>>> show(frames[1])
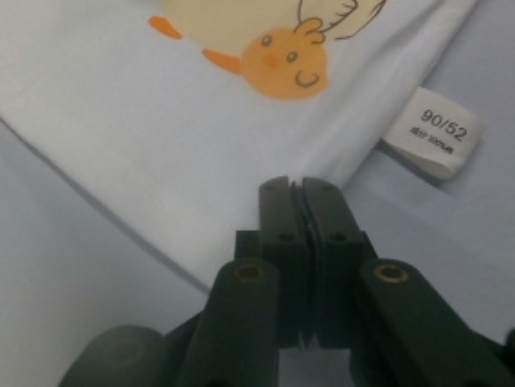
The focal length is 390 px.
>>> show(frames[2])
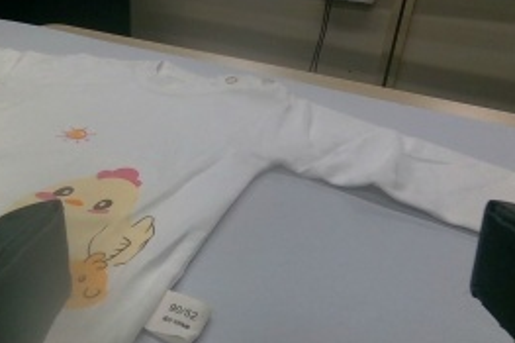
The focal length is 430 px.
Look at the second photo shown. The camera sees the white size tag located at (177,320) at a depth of 182 mm.
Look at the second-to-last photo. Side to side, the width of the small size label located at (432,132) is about 23 mm.
